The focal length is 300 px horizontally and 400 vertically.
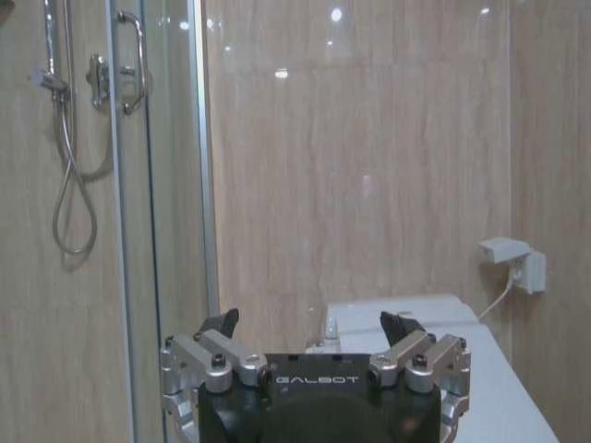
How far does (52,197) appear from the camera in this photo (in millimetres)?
1012

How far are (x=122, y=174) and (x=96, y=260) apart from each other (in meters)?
0.559

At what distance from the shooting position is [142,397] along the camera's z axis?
0.638 m

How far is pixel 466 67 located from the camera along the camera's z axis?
1.040 m

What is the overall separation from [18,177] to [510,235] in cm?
170.3

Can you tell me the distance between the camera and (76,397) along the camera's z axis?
3.282ft

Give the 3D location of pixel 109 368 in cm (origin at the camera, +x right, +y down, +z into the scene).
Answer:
(-64.2, 36.0, 100.6)

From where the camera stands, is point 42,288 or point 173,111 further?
point 42,288

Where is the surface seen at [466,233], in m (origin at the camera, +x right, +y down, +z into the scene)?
(0.590, 0.016, 1.040)

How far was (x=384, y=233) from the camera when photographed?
1.043m

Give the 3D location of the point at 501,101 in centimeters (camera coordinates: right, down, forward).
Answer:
(71.5, -33.3, 103.7)

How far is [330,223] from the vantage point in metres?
1.038

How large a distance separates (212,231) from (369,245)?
54.5 centimetres

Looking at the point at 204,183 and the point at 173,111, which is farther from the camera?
the point at 204,183

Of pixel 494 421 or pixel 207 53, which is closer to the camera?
pixel 494 421

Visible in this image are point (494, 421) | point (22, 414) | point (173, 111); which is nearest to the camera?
point (494, 421)

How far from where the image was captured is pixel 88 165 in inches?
39.96

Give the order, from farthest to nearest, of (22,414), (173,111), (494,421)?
1. (22,414)
2. (173,111)
3. (494,421)

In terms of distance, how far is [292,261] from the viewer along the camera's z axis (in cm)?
103.0

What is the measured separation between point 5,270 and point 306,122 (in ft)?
3.568

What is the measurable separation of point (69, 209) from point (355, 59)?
1.059 meters

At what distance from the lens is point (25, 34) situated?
3.337 feet

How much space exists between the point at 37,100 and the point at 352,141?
1085 mm
